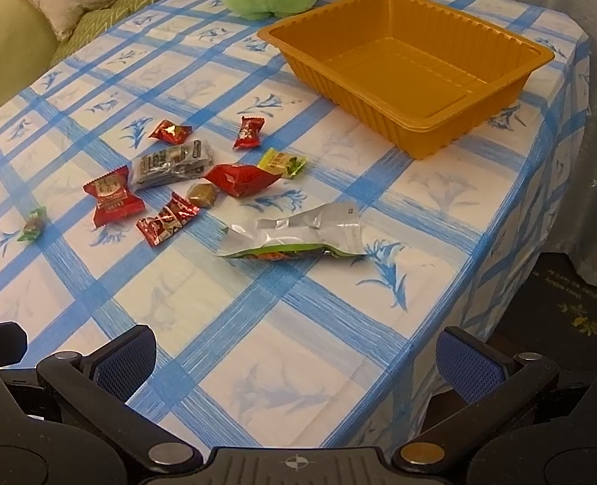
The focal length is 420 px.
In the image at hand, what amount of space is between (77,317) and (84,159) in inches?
9.36

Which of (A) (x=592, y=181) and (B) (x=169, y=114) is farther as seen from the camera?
(A) (x=592, y=181)

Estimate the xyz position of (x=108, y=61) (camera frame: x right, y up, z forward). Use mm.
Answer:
(-342, 323, 670)

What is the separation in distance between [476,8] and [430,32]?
0.212m

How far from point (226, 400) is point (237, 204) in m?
0.183

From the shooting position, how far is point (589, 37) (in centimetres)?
58.6

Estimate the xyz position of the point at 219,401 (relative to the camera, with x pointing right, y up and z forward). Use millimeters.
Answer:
(-53, -107, 273)

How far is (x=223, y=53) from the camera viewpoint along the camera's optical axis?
23.31 inches

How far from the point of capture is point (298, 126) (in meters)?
0.450

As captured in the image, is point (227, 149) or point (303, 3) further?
point (303, 3)

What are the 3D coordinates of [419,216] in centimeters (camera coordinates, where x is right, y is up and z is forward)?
(10.0, 2.1, 34.6)

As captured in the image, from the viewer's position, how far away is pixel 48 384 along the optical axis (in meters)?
0.073

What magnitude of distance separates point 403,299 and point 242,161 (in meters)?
0.221

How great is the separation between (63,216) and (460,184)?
408 millimetres

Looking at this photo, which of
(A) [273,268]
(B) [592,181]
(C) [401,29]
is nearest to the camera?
(A) [273,268]

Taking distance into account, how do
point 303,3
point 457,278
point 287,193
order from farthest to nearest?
1. point 303,3
2. point 287,193
3. point 457,278

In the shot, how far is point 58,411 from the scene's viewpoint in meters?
0.074

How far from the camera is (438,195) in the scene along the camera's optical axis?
35.8 cm

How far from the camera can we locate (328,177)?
393mm

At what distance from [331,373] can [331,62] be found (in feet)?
1.321

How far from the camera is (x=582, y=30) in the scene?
0.535 m

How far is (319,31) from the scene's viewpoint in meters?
0.499

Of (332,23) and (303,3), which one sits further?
(303,3)
